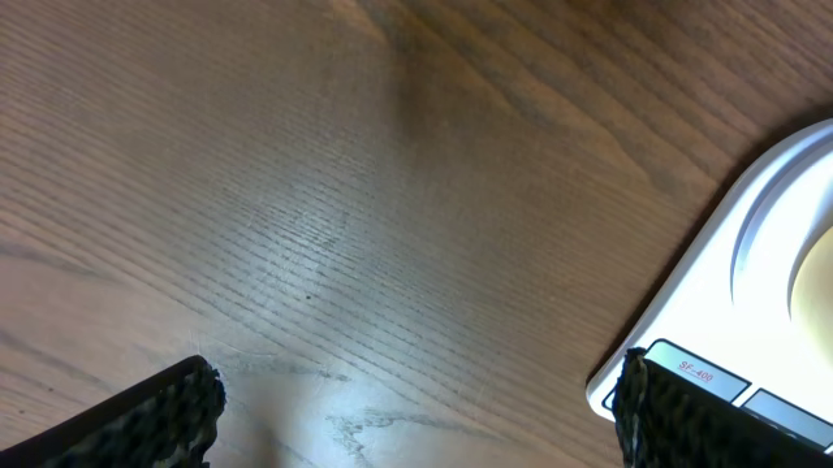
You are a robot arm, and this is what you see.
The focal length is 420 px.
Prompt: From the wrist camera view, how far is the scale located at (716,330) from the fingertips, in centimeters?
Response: Around 21.3 cm, I'd say.

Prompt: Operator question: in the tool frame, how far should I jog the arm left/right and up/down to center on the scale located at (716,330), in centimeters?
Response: You'd move 16.3 cm right and 7.6 cm down.

